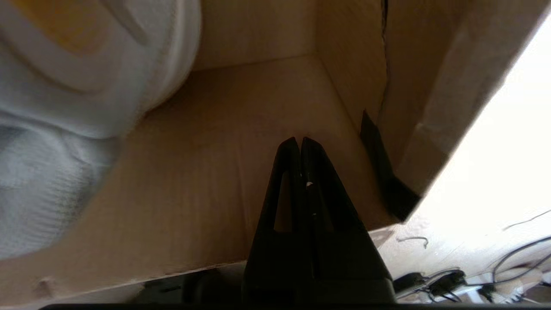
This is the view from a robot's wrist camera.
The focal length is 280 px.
Let me know the depth of the surface at column 454, row 259. In cm, please. Return JSON.
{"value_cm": 58.4}
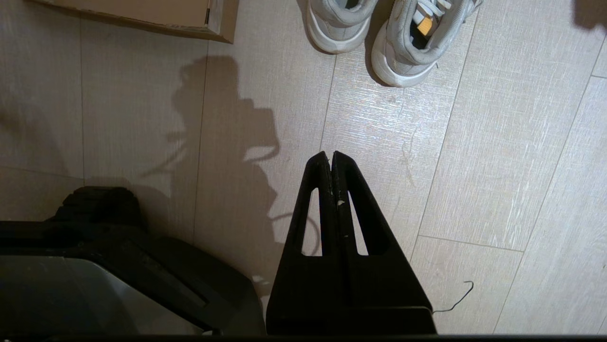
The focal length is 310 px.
Let me know the depth of the surface at column 233, row 85. In cm, please. Return JSON.
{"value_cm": 49.2}
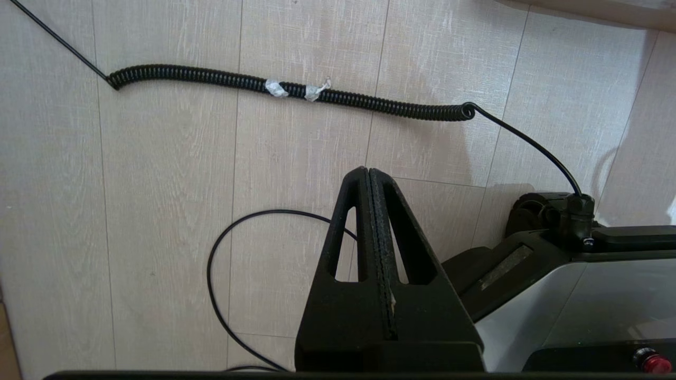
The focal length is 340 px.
Let me know the depth of the surface at column 552, row 57. In cm, please. Return JSON.
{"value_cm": 51.6}
